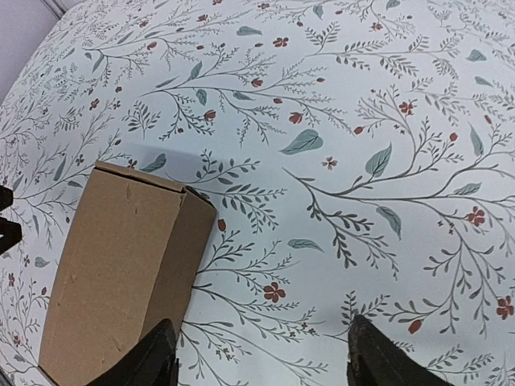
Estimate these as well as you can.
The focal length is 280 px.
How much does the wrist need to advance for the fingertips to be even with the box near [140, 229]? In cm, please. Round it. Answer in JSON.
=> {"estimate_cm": 7}
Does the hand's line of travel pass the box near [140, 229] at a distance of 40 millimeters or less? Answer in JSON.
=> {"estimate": false}
